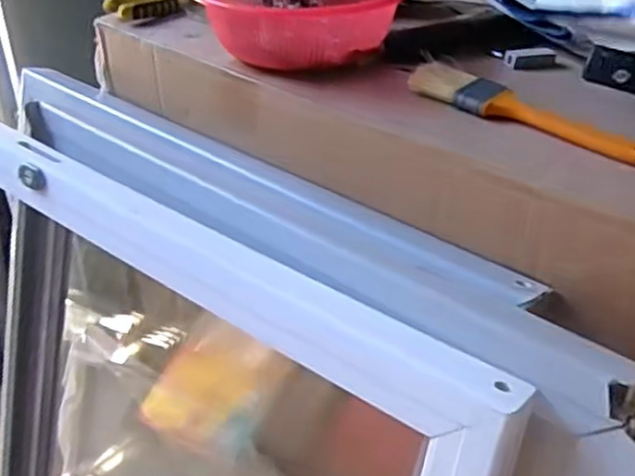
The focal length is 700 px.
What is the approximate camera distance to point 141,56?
648 millimetres

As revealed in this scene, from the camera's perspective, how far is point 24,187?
24.04 inches

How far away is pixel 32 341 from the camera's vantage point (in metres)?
0.74

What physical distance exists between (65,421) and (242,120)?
586 millimetres

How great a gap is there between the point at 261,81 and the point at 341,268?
17.7cm

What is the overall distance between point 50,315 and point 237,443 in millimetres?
1610

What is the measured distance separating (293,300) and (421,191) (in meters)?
0.12

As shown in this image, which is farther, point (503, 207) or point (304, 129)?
point (304, 129)

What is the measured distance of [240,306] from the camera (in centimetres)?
48.1

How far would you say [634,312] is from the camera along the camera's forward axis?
425mm

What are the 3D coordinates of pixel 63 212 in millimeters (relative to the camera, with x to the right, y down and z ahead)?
(-208, -21, 577)

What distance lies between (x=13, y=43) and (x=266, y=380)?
1459 millimetres

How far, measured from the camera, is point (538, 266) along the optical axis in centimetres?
45.8

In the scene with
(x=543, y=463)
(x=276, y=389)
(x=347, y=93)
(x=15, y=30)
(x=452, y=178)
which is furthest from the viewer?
(x=276, y=389)

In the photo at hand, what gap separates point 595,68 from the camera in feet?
1.84

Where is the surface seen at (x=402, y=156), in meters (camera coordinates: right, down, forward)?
(0.058, -0.056, 0.478)

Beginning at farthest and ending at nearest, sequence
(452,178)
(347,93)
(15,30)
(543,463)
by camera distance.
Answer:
1. (15,30)
2. (347,93)
3. (452,178)
4. (543,463)

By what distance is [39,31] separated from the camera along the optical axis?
1314mm

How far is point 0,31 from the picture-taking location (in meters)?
1.26

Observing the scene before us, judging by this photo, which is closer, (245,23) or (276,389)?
(245,23)

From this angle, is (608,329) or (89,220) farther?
(89,220)

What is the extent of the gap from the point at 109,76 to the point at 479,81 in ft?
1.24

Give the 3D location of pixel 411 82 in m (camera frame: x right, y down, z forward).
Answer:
(0.072, -0.118, 0.529)
